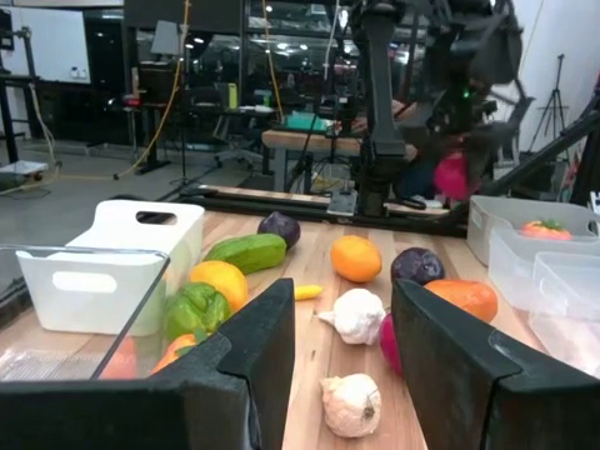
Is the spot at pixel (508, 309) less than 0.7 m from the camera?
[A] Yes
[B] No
A
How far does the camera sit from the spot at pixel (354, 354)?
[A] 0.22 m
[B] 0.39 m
B
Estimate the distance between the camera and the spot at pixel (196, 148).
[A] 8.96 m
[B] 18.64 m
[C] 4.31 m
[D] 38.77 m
C
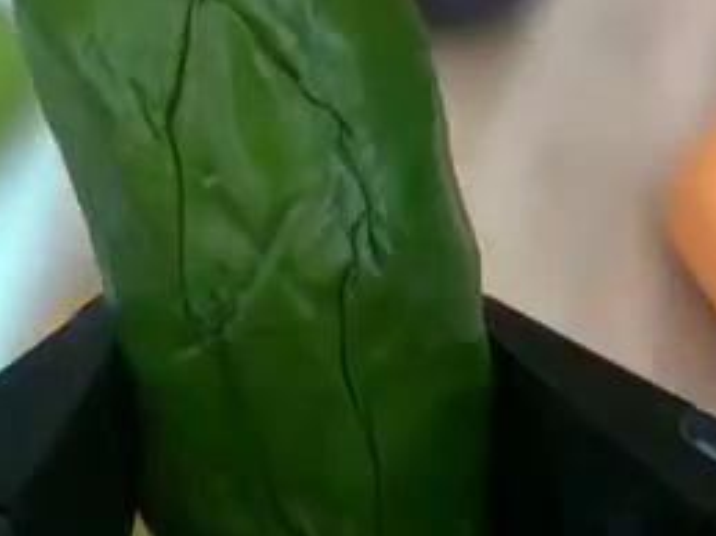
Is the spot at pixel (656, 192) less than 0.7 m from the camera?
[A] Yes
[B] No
A
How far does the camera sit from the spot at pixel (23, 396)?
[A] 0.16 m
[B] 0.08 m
B
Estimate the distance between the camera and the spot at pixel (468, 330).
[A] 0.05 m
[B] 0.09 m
B
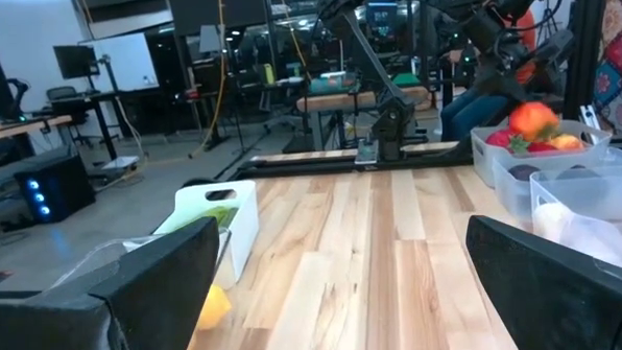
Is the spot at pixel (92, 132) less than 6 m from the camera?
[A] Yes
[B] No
A
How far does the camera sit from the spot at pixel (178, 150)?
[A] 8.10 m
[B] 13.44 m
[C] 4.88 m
C
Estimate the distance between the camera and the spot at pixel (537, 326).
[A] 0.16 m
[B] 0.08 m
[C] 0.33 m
B
